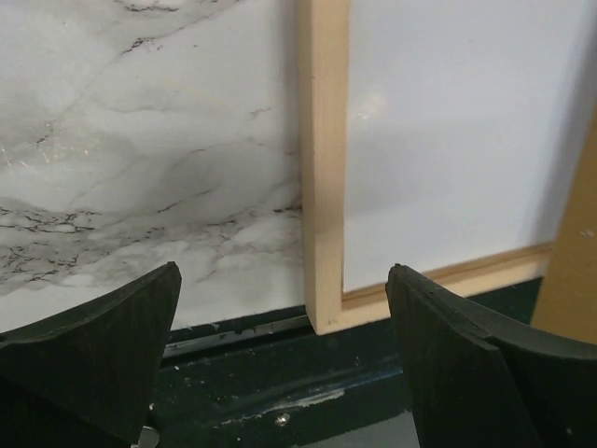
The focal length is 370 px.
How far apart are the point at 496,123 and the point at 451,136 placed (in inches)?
1.14

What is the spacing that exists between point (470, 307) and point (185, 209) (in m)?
0.129

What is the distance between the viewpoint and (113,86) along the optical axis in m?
0.139

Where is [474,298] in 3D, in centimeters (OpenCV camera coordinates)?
(13.1, 5.3, 27.4)

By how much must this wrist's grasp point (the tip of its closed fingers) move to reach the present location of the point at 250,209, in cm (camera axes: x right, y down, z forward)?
(-1.9, -2.8, 3.3)

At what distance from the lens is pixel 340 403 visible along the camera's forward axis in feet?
0.934

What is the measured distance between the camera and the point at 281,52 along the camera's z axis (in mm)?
151

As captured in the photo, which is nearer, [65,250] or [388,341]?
[65,250]

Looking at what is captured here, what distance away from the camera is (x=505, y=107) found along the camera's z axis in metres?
0.196

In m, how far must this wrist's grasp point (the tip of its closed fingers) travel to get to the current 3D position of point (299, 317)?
0.090

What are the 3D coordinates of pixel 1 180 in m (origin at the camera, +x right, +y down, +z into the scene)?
(-0.119, -0.019, 0.143)

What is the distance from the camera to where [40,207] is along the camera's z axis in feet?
0.500

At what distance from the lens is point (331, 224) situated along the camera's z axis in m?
0.179

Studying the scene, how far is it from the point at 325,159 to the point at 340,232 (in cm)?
4.1

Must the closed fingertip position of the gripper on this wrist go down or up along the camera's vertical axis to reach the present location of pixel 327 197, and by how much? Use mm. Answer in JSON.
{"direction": "up", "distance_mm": 33}

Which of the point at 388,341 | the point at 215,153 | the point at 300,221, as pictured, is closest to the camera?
the point at 215,153

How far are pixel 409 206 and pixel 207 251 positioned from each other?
0.116 metres

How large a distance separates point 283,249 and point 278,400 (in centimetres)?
12.8

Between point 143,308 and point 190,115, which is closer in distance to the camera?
point 143,308

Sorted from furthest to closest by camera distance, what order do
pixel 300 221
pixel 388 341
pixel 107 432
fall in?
pixel 388 341 > pixel 300 221 > pixel 107 432

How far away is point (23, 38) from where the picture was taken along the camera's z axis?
125 millimetres

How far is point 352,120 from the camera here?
0.573 ft

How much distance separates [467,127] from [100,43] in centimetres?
17.6

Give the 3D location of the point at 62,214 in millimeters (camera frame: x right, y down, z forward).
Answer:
(-103, -6, 156)

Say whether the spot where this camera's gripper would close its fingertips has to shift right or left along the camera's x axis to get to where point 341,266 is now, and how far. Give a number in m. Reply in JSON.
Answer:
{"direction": "right", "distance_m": 0.028}

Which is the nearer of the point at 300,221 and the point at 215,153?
the point at 215,153

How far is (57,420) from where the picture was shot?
2.86 inches
